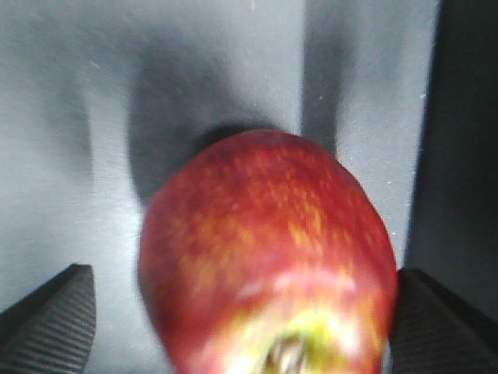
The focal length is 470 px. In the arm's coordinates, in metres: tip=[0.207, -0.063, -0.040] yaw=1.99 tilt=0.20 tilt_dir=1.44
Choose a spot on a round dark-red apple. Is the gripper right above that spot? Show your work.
Round dark-red apple: pixel (267, 269)
Spot straight below the gripper: (250, 301)
Gap right in the image ≈ 0.000 m
Gap up in the image ≈ 0.022 m
Image right, in the arm's axes = (cos(yaw), sin(yaw)) = (cos(1.99), sin(1.99)) = (-0.407, 0.913)
Image up, in the arm's axes = (-sin(yaw), cos(yaw)) = (-0.913, -0.407)
Move = gap right × image right + gap up × image up = 0.000 × (-0.407, 0.913) + 0.022 × (-0.913, -0.407) = (-0.020, -0.009) m
New position = tip + move = (0.207, -0.063) + (-0.020, -0.009) = (0.187, -0.072) m
Distance to move = √((-0.020)² + (-0.009)²) = 0.022 m
Lined up (within 0.02 m)? 0.022 ≥ 0.02, so no
